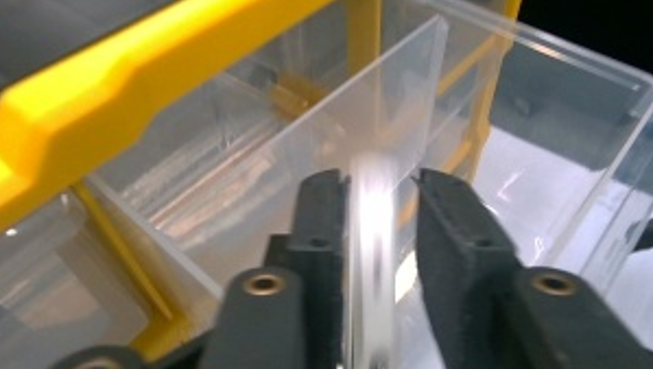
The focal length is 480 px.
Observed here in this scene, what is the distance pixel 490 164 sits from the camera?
484 mm

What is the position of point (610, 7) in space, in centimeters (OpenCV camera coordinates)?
(60.5, -37.7, 99.7)

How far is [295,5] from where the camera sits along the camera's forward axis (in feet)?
0.453

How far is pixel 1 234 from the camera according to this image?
97mm

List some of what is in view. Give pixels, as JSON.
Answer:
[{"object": "white ring", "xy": [372, 282]}]

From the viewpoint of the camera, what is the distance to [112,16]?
117 millimetres

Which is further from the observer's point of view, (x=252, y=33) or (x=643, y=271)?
(x=643, y=271)

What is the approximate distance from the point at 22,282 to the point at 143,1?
7.7 centimetres

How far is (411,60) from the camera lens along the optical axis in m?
0.158

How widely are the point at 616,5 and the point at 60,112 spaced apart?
3.832 ft

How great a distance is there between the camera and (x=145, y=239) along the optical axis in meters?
0.110

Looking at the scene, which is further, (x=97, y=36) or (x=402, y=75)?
(x=402, y=75)

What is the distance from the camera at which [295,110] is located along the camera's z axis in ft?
0.851

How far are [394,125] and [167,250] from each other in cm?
10.2

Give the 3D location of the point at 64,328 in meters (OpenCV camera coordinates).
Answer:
(-0.075, 0.041, 0.136)

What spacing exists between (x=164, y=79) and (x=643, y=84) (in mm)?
125

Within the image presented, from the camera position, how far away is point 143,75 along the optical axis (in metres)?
0.109

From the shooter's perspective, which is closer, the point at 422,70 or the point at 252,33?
the point at 252,33
